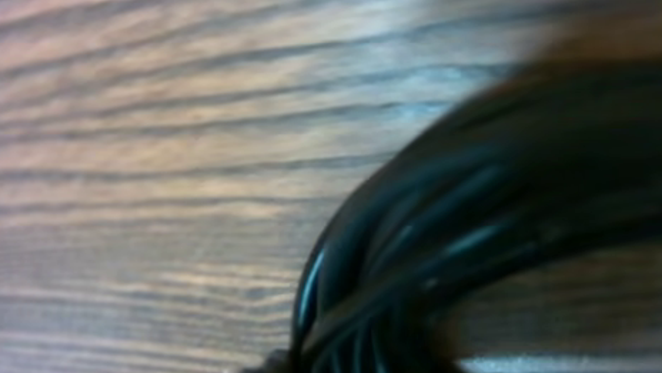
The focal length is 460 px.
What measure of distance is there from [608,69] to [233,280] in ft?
0.291

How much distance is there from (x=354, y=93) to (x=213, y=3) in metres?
0.032

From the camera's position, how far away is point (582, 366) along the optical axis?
87 millimetres

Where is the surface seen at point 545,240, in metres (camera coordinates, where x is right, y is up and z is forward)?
(0.038, -0.009, 0.078)

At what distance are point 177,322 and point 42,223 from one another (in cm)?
4.6

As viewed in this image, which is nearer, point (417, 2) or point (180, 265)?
point (417, 2)

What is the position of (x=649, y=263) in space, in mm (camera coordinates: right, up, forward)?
(56, -13, 76)

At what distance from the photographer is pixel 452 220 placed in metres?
0.083

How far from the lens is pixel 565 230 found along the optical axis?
76 millimetres

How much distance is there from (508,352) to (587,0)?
6.7cm

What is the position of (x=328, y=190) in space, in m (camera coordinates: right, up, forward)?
(0.000, -0.001, 0.095)

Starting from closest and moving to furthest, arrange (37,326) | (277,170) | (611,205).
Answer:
(611,205), (277,170), (37,326)

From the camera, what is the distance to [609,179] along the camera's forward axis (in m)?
0.071

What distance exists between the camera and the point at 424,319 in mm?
95

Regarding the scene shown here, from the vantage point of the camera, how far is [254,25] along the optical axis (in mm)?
90

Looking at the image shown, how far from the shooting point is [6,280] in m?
0.144

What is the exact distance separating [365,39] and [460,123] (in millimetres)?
22

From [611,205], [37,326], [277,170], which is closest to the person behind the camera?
[611,205]

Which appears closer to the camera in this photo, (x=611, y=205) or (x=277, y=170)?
(x=611, y=205)

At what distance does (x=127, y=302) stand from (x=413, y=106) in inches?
3.73

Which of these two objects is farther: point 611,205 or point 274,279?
point 274,279

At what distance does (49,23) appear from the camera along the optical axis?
107 mm

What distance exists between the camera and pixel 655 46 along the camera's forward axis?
0.067 metres
